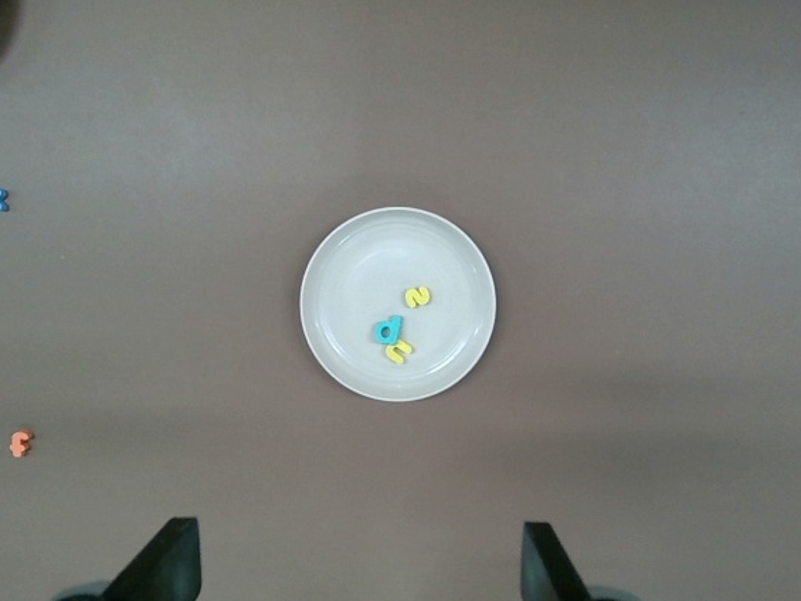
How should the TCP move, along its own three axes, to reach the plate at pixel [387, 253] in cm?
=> 0.0 cm right, then 9.6 cm up, then 41.4 cm forward
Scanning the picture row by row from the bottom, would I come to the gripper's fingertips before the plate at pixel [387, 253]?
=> yes
